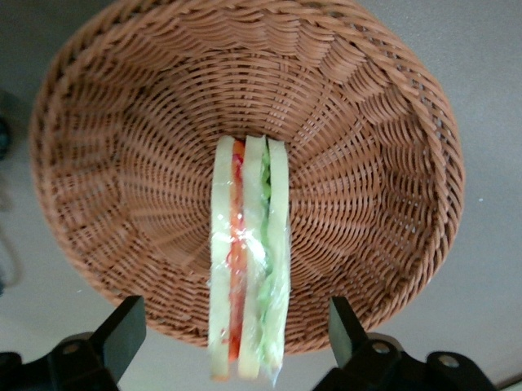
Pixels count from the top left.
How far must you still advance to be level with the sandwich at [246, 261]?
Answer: Around 3.3 centimetres
